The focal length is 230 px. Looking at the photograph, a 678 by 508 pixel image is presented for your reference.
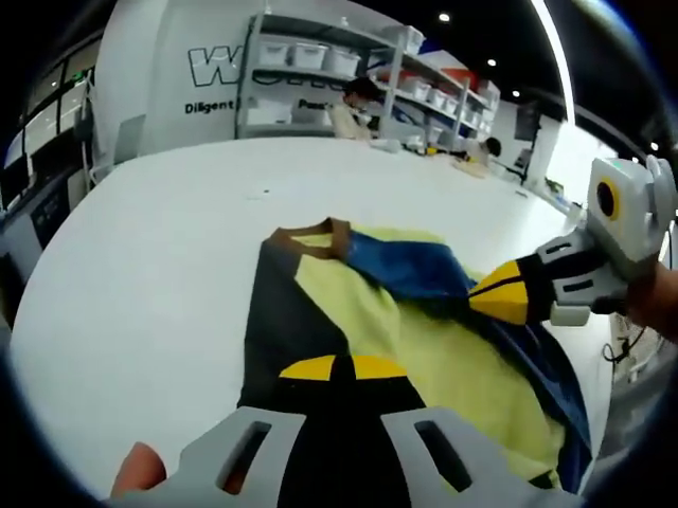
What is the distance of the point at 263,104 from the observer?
5.257 feet

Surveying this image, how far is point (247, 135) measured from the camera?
1688 millimetres

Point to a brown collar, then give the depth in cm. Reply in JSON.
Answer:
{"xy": [306, 231], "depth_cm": 24.6}

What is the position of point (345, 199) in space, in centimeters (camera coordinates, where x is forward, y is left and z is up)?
(35.1, -0.2, 8.6)

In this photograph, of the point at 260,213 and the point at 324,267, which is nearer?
the point at 324,267

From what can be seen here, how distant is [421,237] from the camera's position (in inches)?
8.30

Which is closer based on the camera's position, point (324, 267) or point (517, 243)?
point (324, 267)

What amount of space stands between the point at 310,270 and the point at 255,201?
168 millimetres

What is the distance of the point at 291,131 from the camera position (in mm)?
2092

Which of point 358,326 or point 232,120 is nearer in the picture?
point 358,326

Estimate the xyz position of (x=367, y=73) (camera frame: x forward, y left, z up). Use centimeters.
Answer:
(222.6, -29.5, 234.1)

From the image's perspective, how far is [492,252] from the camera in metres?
0.299

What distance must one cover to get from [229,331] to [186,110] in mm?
2479

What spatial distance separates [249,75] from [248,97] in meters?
0.200

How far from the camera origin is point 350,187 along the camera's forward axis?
1.307ft

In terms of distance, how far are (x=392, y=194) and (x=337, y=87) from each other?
2627 millimetres

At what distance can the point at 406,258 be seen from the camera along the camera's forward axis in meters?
0.198

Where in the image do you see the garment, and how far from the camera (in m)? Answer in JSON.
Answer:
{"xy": [360, 318], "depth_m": 0.161}

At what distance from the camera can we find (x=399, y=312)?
0.172m
